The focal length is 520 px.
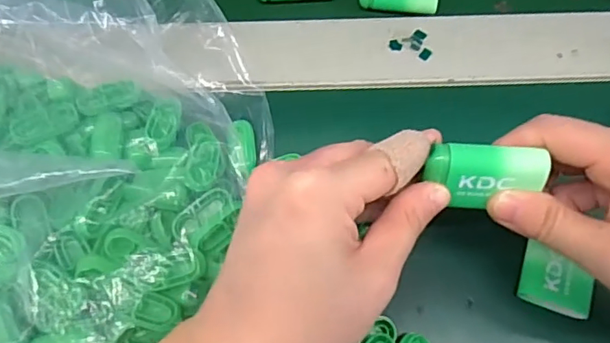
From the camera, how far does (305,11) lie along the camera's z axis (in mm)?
343

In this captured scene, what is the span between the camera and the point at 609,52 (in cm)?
32.4

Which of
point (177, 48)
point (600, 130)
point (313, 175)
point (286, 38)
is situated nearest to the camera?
point (313, 175)

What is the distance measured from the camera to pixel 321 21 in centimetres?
33.7

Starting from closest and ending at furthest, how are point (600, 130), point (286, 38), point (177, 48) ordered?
point (600, 130)
point (177, 48)
point (286, 38)

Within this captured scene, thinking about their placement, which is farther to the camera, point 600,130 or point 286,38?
point 286,38

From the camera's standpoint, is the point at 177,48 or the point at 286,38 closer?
the point at 177,48

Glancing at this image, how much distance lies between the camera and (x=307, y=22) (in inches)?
13.22

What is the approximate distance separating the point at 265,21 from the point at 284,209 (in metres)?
0.191

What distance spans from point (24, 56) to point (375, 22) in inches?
8.37

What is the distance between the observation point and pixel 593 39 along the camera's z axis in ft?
1.076

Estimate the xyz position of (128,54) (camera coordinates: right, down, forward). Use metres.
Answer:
(-0.095, -0.063, 0.279)

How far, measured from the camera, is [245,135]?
11.64 inches

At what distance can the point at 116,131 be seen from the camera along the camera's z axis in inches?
10.86

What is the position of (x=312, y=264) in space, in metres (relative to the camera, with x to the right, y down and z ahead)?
(0.003, 0.032, 0.180)

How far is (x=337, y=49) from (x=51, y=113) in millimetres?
171

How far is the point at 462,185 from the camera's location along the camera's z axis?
0.731 ft

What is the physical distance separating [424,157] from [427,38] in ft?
0.461

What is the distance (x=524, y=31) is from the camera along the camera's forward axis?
333mm

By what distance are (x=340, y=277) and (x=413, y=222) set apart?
4.6cm

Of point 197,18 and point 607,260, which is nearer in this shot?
point 607,260

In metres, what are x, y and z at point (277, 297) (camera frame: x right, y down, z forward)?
(-0.009, 0.043, 0.182)
